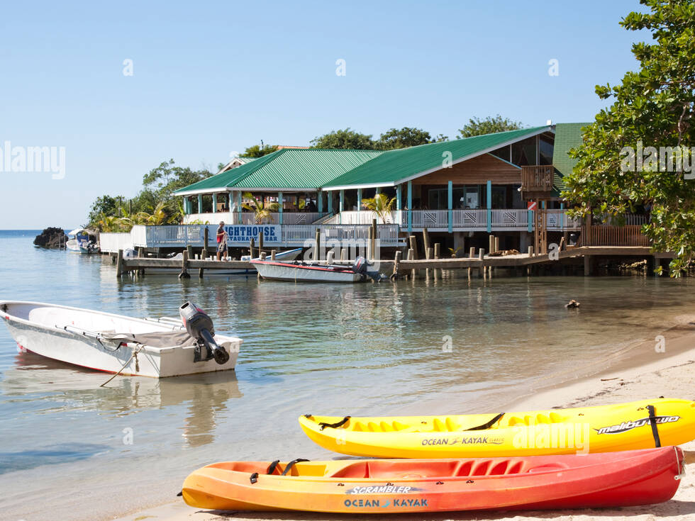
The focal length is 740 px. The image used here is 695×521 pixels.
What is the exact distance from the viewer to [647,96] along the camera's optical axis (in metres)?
17.2

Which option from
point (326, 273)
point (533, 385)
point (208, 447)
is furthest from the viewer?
point (326, 273)

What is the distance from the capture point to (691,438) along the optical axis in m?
7.72

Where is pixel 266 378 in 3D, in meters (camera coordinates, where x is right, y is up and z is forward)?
(-1.64, -2.39, 14.81)

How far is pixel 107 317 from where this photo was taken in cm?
1756

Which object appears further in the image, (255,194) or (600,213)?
(255,194)

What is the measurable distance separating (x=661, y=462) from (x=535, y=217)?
34663 mm

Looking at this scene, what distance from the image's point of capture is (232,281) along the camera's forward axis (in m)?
41.0

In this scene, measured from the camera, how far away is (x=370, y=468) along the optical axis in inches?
275

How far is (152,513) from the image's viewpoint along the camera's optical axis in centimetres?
738

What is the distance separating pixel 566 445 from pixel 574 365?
804cm

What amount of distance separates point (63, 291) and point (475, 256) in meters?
22.1

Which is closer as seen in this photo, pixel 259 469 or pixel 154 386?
pixel 259 469

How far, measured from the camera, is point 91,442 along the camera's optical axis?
33.9ft

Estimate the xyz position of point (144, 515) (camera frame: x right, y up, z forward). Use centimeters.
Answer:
(-204, -256, 732)

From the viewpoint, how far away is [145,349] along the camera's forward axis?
572 inches

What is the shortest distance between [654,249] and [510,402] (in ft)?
33.6

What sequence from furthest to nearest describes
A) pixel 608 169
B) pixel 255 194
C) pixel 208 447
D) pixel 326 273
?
pixel 255 194 > pixel 326 273 > pixel 608 169 > pixel 208 447

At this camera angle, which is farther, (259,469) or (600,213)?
(600,213)

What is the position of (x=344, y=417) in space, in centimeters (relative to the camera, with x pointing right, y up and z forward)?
(-4, -194, 902)

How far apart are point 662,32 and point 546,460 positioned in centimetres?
1455

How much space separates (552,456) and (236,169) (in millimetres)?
48755

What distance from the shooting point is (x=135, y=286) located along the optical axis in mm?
39700
